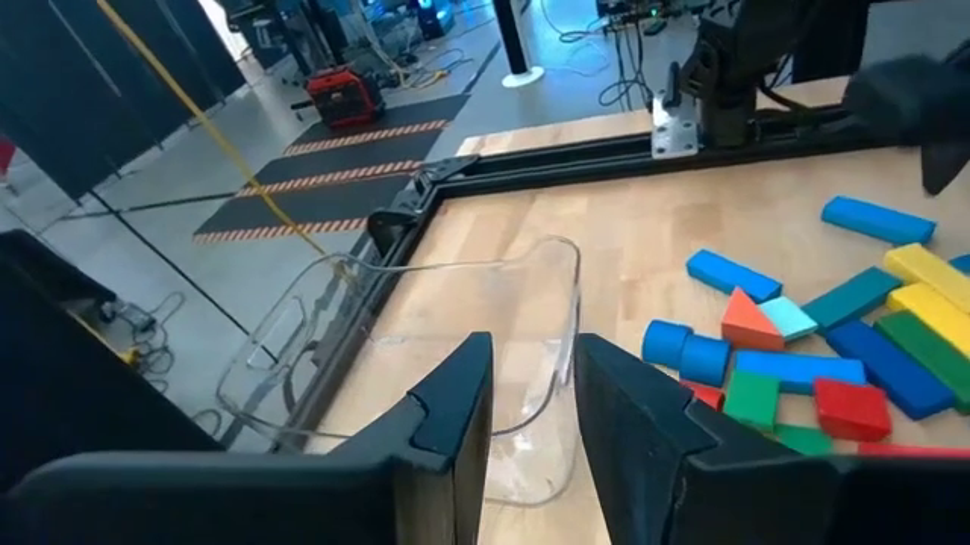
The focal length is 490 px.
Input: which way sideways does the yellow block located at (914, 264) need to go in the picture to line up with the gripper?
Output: Left.
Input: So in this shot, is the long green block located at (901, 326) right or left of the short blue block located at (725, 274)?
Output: Right.
